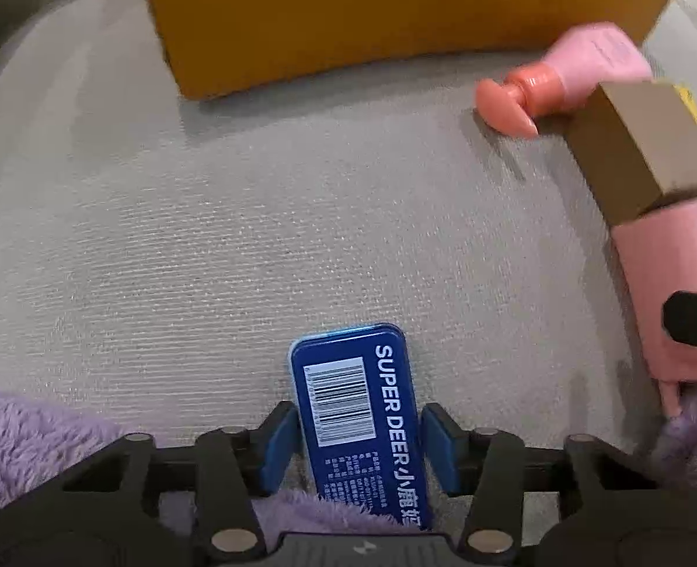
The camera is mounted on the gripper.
Query: Tell me the distance from the camera to the beige sofa seat near x=186, y=224.
Result: 18.2 cm.
Query: Where in the image can you see a blue tin?
Result: x=358, y=417
